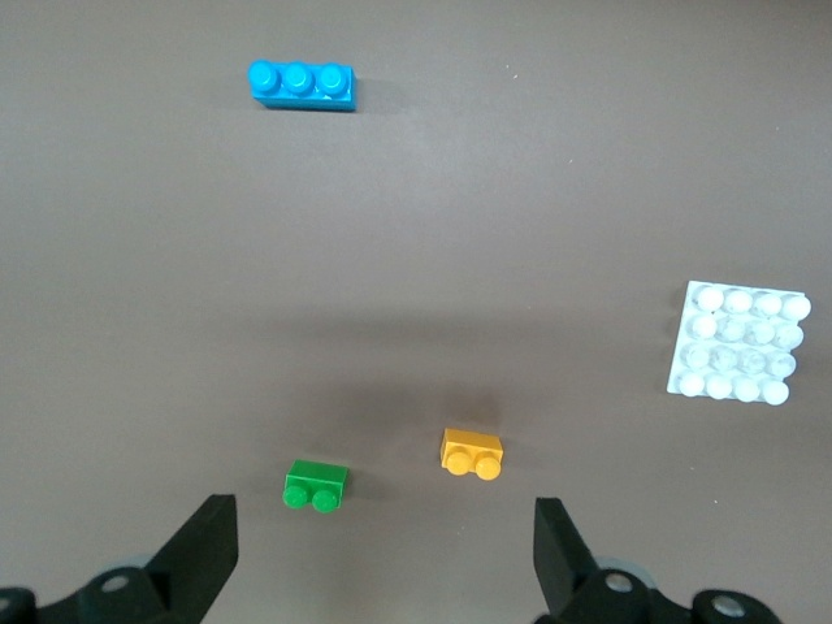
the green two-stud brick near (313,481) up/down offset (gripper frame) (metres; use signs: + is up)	-0.15
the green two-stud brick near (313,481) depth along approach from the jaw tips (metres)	0.37
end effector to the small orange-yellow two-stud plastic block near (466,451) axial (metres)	0.37
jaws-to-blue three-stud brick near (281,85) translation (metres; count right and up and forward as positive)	-0.12, 0.25, 0.33
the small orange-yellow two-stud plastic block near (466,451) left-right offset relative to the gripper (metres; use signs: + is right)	0.06
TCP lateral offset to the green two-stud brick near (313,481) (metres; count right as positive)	-0.11
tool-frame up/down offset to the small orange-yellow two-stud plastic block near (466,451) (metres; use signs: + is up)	-0.12
